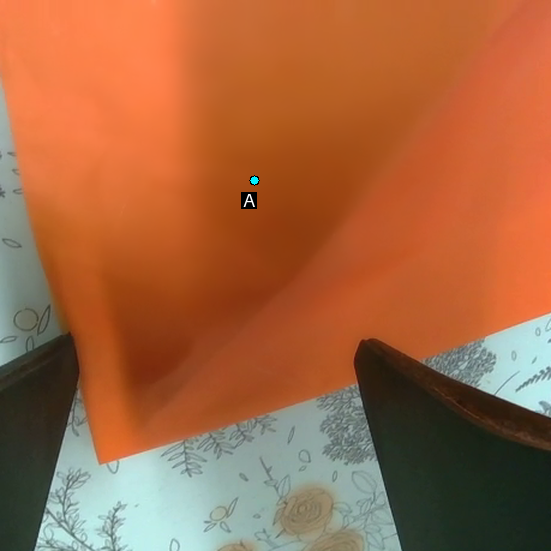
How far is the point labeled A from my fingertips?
54 mm.
